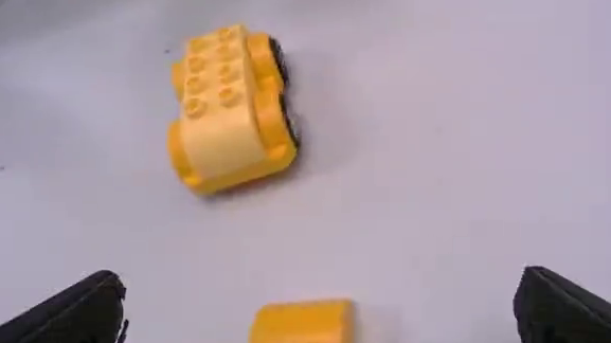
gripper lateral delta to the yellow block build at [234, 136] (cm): 3.8 to the left
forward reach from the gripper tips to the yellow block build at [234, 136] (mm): 93
